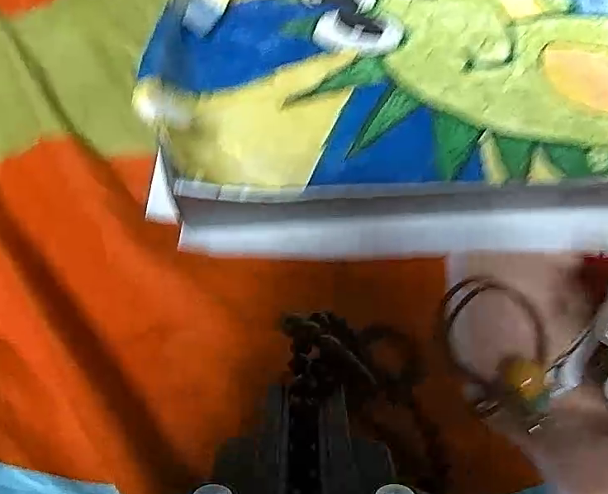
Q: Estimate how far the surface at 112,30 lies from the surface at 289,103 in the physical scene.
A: 16.9 cm.
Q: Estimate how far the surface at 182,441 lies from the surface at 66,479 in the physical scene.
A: 4.1 cm.
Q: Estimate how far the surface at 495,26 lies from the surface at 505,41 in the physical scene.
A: 1.6 cm.
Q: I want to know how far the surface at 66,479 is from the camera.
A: 13.5 cm.
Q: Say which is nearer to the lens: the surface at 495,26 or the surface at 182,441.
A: The surface at 182,441.
